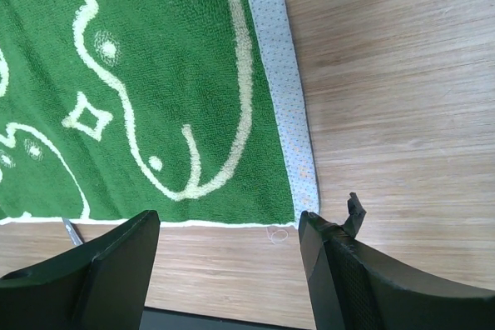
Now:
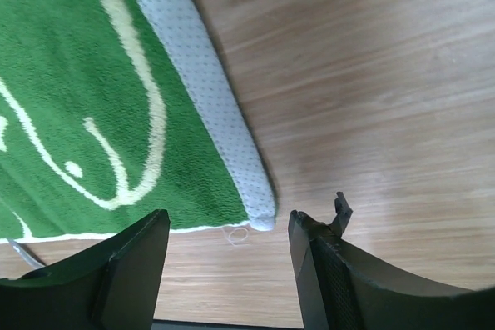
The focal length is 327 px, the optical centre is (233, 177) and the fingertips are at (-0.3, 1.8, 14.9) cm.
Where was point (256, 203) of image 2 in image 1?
[304, 208]
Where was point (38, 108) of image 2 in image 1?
[147, 112]
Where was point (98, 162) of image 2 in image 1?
[179, 160]
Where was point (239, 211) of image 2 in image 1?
[288, 213]
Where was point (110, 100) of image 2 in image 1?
[210, 114]
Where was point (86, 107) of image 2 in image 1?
[188, 116]
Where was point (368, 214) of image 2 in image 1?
[387, 228]
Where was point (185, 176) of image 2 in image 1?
[251, 180]
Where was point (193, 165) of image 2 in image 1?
[260, 172]
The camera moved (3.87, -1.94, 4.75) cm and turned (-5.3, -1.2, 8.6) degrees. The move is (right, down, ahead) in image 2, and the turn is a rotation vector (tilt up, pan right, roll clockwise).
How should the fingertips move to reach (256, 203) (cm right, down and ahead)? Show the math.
Match in image 1: (304, 208)
Lens distortion: small
Without the rotation = (304, 208) rotated by (5.3, 1.2, -8.6) degrees = (313, 166)
Disparity in x = 313 - 256 = 57 px
Pixels from centre = 313 - 233 = 80 px
Depth = (focal length * move right - pixels from centre * move ahead) / disparity = (327 * 3.87 - 80 * 4.75) / 57 = (1265.49 - 380) / 57 = 885.49 / 57 = 15.5 cm
Right of the camera = (x - centre x) * depth / focal length = (256 - 233) * 15.5 / 327 = 1.1 cm
Down from the camera = (y - centre y) * depth / focal length = (203 - 177) * 15.5 / 327 = 1.2 cm
Offset = (right, down, depth) - fingertips = (1.1, 1.2, 15.5) - (-0.3, 1.8, 14.9) = (1.4, -0.6, 0.6) cm
If I closed now, would that point be between the fingertips? maybe
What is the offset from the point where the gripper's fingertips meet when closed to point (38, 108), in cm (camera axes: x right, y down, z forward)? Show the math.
Match in image 1: (147, 112)
Lens distortion: small
Without the rotation = (147, 112) rotated by (5.3, 1.2, -8.6) degrees = (141, 94)
Disparity in x = 141 - 38 = 103 px
Pixels from centre = 141 - 233 = -92 px
Depth = (focal length * move right - pixels from centre * move ahead) / disparity = (327 * 3.87 - (-92) * 4.75) / 103 = (1265.49 - (-437)) / 103 = 1702.49 / 103 = 16.5 cm
Right of the camera = (x - centre x) * depth / focal length = (38 - 233) * 16.5 / 327 = -9.8 cm
Down from the camera = (y - centre y) * depth / focal length = (108 - 177) * 16.5 / 327 = -3.5 cm
Offset = (right, down, depth) - fingertips = (-9.8, -3.5, 16.5) - (-0.3, 1.8, 14.9) = (-9.5, -5.3, 1.6) cm
If I closed now, would that point be between the fingertips? no
